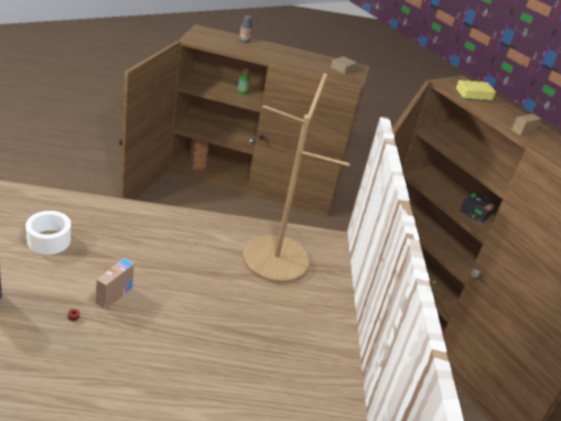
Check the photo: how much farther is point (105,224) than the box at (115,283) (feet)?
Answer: Approximately 0.7 feet.
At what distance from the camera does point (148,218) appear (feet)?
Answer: I'd say 5.2 feet.
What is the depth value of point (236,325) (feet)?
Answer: Estimated at 4.5 feet.
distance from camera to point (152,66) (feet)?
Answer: 8.8 feet, roughly.
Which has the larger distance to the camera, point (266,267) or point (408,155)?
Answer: Point (408,155) sits farther back.
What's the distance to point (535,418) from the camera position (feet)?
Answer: Looks like 7.2 feet.
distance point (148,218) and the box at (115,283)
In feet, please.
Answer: About 1.0 feet, straight-line.
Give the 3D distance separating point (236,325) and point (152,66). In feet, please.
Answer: Just about 5.3 feet.
